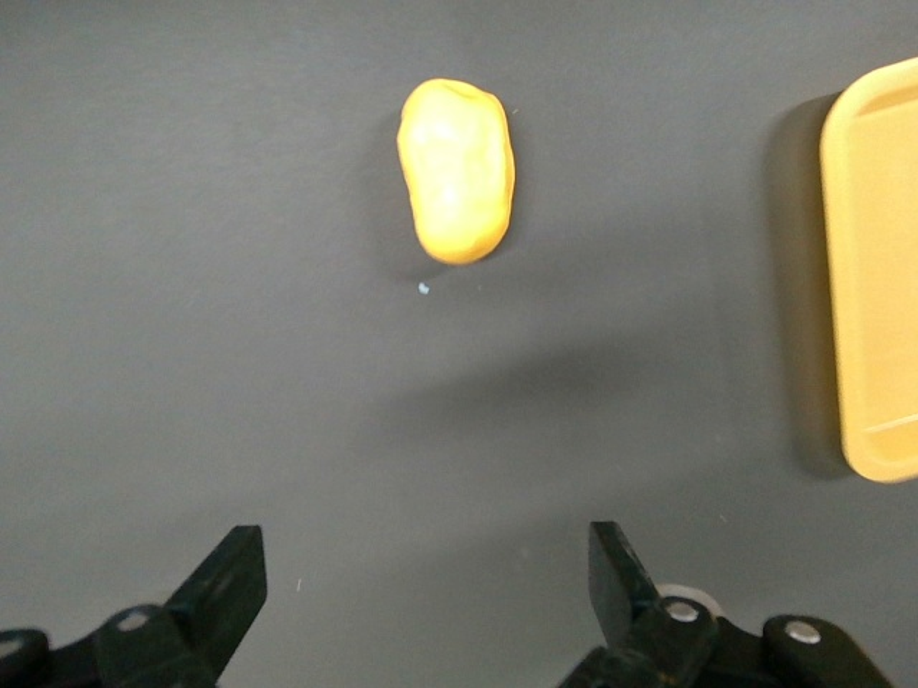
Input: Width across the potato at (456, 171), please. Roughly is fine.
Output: 6 centimeters
